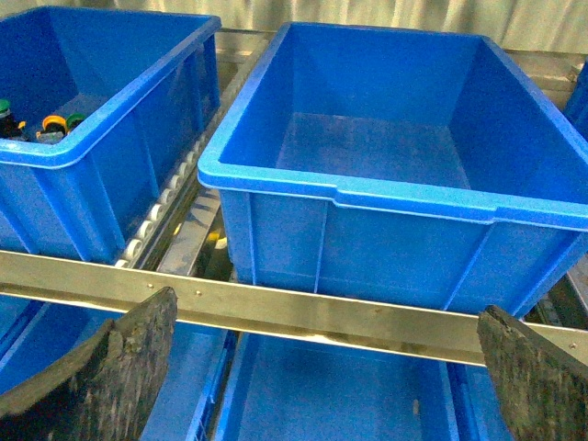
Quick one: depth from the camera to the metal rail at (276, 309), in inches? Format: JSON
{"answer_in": 15.1}
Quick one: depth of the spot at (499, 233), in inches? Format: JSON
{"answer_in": 11.8}
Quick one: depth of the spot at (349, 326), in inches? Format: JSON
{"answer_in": 15.4}
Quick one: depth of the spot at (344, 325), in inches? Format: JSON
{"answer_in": 15.4}
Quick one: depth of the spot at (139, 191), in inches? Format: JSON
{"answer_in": 18.4}
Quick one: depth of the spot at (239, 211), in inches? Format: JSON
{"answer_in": 13.0}
